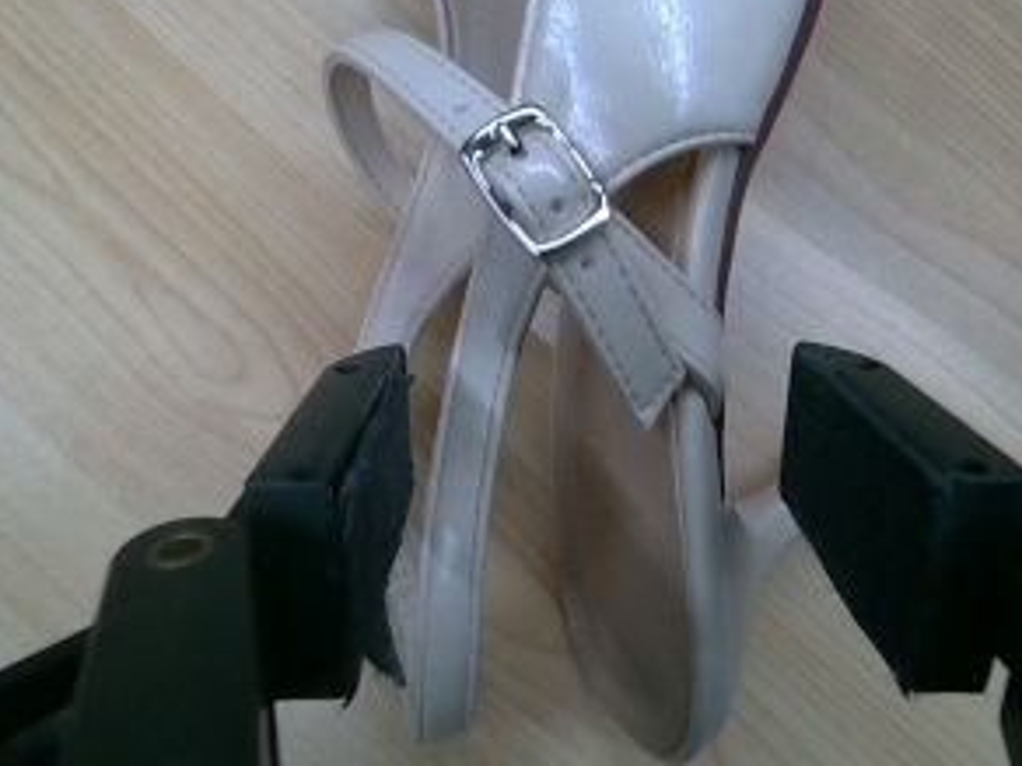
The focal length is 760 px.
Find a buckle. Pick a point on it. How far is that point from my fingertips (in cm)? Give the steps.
Where the fingertips would meet: at (593, 404), depth ~ 11.2 cm
Buckle: at (526, 117), depth ~ 9.1 cm
Ahead = object depth - fingertip depth = 9.1 - 11.2 = -2.1 cm
Right of the fingertips ~ -1.0 cm
Down from the fingertips ~ -3.6 cm
Straight-line distance = sqrt(ahead**2 + right**2 + down**2) = sqrt((-2.1)**2 + (-1.0)**2 + (-3.6)**2) = 4.3 cm
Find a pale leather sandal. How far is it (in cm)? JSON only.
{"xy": [631, 26], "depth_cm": 10.4}
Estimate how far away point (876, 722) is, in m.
0.158
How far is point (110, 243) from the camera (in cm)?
15.9
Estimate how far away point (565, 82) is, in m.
0.102
